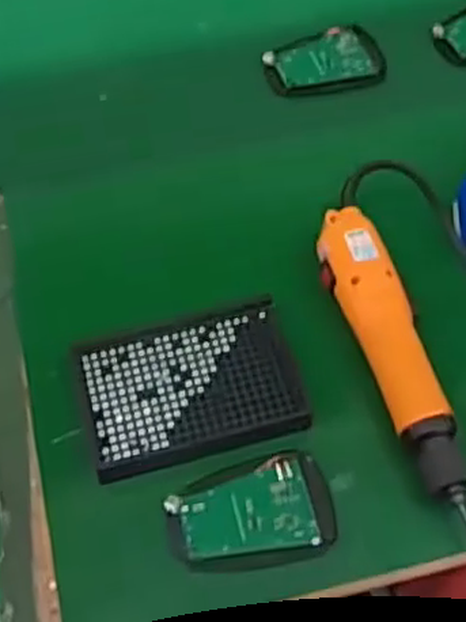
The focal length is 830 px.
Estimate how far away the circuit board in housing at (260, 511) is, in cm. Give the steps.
Edges: (168, 535), (331, 495)
Physical size ~ 9.9 cm
Apparent size = sqrt((331 - 168)**2 + (535 - 495)**2) = 168 px
Depth = focal length * physical size / apparent size = 830 * 9.9 / 168 = 48.9 cm
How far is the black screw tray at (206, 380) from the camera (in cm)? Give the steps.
Edges: (88, 415), (294, 362)
Physical size ~ 13.5 cm
Apparent size = sqrt((294 - 88)**2 + (415 - 362)**2) = 213 px
Depth = focal length * physical size / apparent size = 830 * 13.5 / 213 = 52.6 cm
